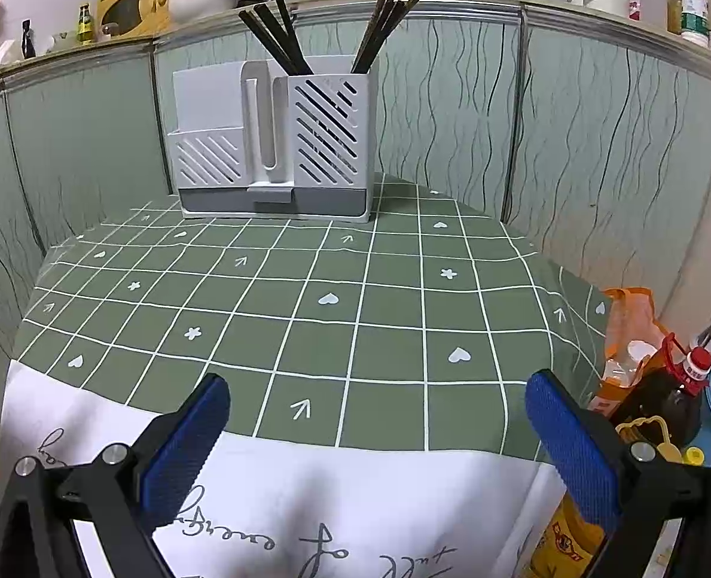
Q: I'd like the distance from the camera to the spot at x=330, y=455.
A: Looks like 184 mm.
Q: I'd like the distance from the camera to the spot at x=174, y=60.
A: Looks like 731 mm.
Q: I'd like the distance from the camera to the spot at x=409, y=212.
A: Looks like 432 mm.
